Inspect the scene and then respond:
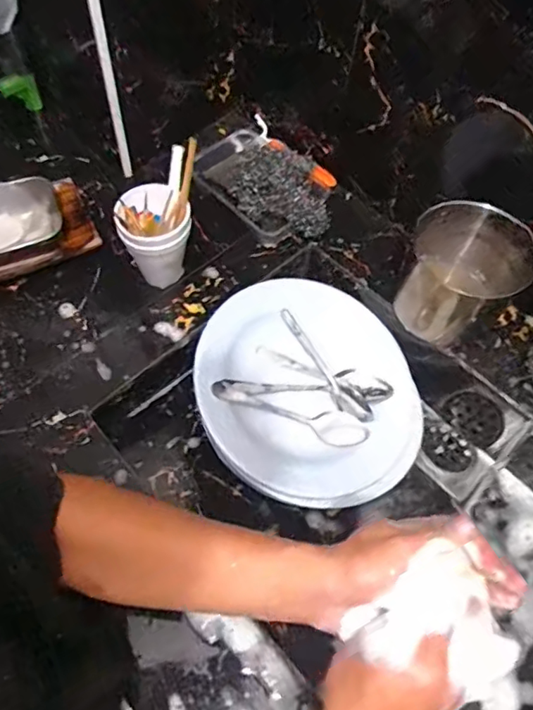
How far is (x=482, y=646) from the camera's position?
0.39m

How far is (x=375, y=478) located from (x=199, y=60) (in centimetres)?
55.7

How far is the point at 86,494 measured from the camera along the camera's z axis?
1.361ft

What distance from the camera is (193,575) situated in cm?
41.5

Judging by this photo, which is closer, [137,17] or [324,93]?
[137,17]

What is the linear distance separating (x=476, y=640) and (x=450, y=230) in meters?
0.39

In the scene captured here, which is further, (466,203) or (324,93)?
(324,93)

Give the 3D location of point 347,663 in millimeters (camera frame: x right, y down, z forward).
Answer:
(54, 209, 391)

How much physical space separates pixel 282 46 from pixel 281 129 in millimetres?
108

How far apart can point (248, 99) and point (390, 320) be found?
0.38 meters

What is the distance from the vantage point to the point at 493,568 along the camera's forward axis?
0.41 m

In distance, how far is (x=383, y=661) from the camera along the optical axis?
0.38m

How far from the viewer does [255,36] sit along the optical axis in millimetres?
667

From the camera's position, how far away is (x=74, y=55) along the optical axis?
686 millimetres

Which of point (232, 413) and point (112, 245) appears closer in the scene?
point (232, 413)

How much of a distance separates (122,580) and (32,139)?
60.7 centimetres

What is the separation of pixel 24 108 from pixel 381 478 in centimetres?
66.3

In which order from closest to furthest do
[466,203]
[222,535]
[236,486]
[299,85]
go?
1. [222,535]
2. [466,203]
3. [236,486]
4. [299,85]

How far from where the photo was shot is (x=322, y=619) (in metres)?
0.41

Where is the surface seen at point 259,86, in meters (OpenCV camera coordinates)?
(-0.010, -0.374, 0.726)

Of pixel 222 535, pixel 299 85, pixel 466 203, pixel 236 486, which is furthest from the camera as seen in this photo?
pixel 299 85

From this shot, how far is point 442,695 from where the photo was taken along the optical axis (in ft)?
1.23

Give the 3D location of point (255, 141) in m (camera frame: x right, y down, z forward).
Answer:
(-0.016, -0.299, 0.738)
